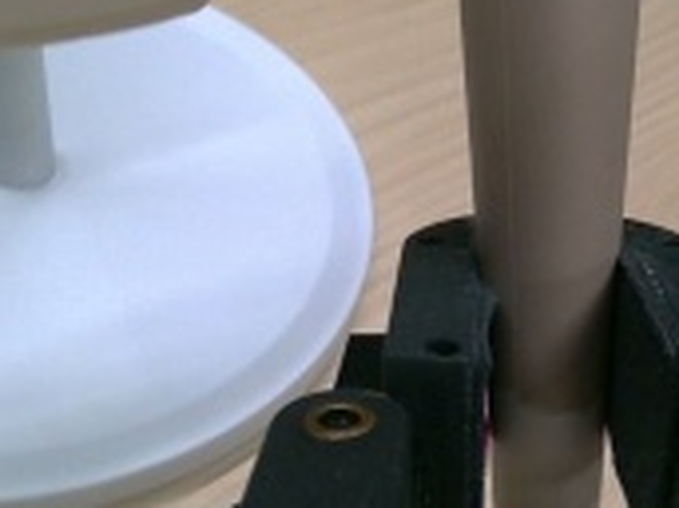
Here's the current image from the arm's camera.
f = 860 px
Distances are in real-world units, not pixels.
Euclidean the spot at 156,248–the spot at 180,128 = 51 millimetres
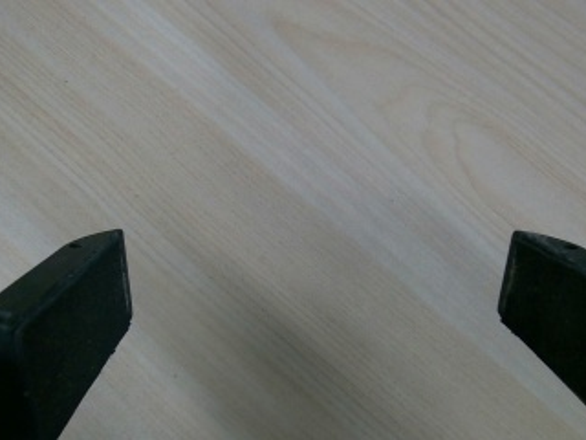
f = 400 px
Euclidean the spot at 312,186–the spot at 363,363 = 68 millimetres
